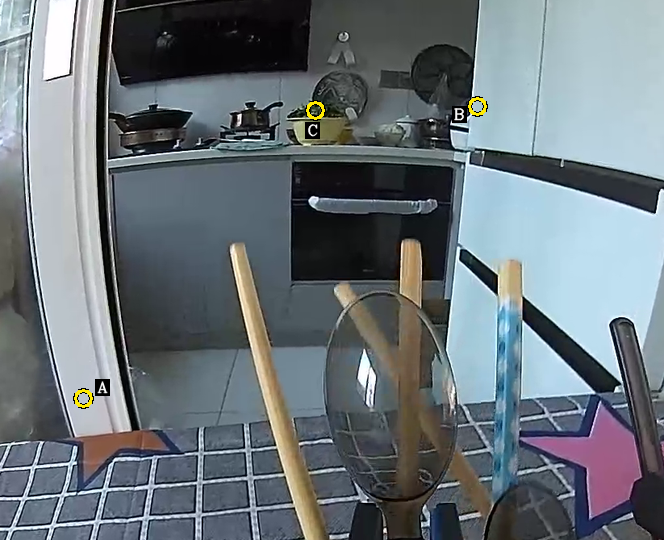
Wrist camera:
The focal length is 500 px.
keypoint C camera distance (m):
1.9
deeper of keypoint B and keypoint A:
keypoint B
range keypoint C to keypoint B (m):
0.8
